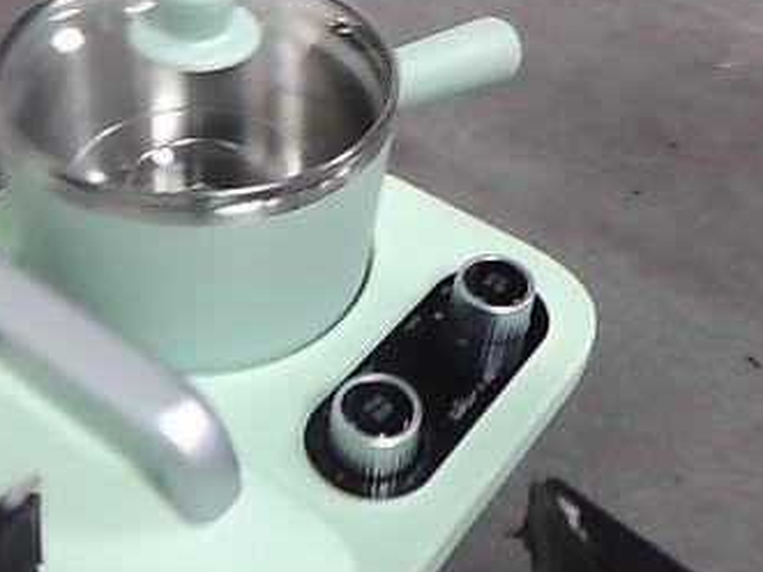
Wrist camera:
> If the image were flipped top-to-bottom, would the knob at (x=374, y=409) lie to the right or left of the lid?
Right
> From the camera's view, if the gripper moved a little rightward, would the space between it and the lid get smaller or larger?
Larger
